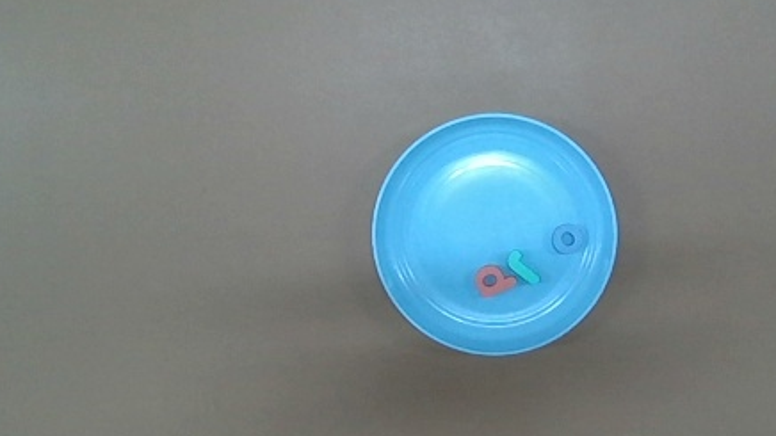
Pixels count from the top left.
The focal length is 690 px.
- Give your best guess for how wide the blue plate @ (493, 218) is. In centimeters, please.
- 19.8 cm, roughly.
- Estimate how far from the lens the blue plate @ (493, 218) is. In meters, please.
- Close to 0.578 m.
